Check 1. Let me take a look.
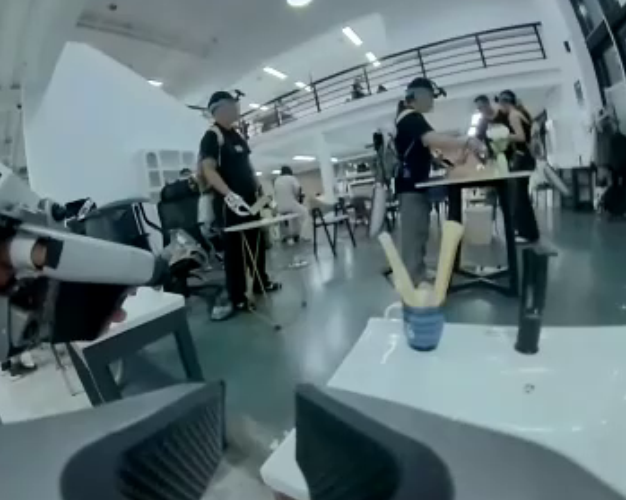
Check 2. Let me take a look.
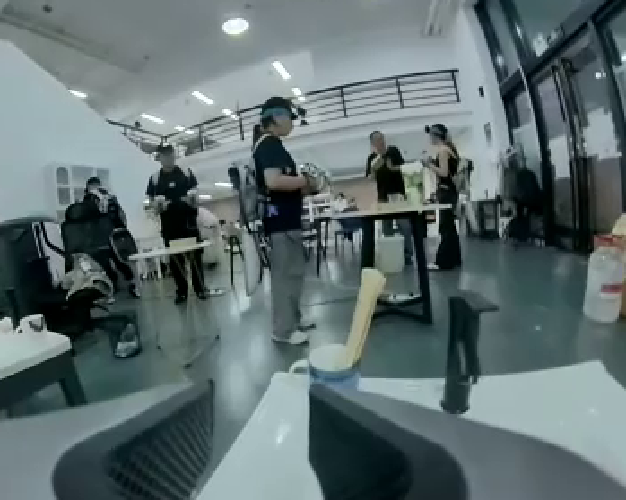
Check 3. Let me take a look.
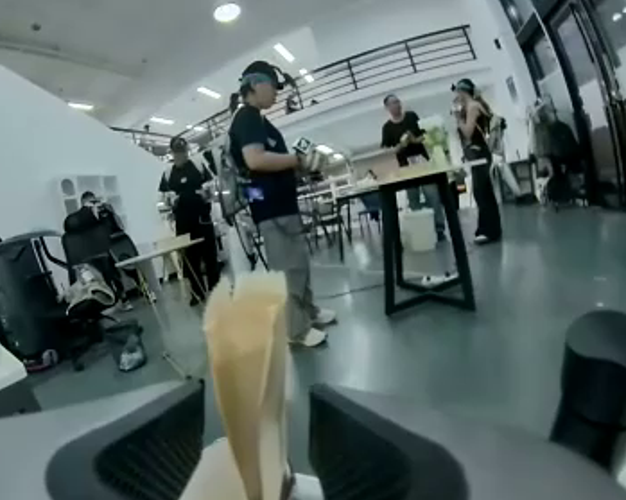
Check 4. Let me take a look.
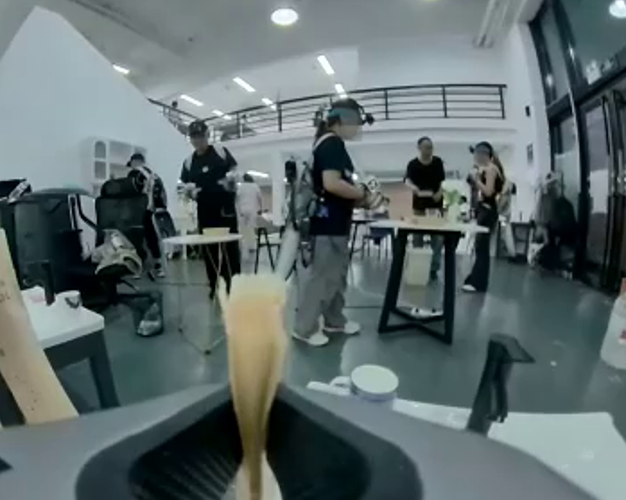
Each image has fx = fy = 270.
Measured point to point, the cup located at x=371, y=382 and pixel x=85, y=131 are 4.09 metres apart.
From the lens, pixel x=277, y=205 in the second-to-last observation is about 1.23 metres away.
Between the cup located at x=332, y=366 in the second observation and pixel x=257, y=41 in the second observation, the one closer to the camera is the cup located at x=332, y=366 in the second observation.
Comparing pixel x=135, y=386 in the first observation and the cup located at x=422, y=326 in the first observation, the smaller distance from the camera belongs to the cup located at x=422, y=326 in the first observation.
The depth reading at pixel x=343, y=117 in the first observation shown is 6.28 metres.
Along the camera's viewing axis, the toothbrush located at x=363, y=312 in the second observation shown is 0.36 metres out.
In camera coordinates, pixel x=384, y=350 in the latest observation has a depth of 1.61 metres.
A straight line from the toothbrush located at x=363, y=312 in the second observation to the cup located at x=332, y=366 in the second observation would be 0.09 metres long.
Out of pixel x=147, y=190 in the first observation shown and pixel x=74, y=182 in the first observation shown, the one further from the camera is pixel x=147, y=190 in the first observation shown.
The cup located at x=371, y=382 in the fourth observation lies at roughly 0.40 metres from the camera.
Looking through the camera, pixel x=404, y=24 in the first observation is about 5.19 metres away.
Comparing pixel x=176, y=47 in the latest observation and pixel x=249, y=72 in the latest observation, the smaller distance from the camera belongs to pixel x=176, y=47 in the latest observation.
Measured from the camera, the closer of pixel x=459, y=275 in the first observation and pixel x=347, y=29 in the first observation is pixel x=459, y=275 in the first observation.
